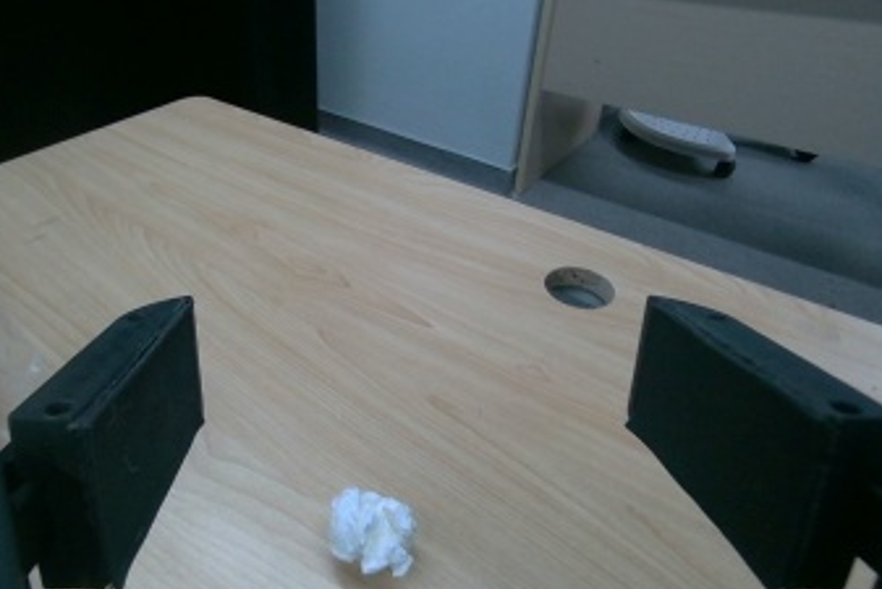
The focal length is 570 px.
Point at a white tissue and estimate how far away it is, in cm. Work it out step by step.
Location: (370, 519)
Edges: (330, 528), (411, 535)
Apparent span = √((411 − 330)² + (535 − 528)²) = 81 px
Real span ≈ 3.6 cm
Distance from the camera = focal length × real span / apparent span = 570 × 3.6 / 81 = 25.3 cm
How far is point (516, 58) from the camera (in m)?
1.44
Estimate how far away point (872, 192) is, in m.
1.65
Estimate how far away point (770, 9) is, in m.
1.10
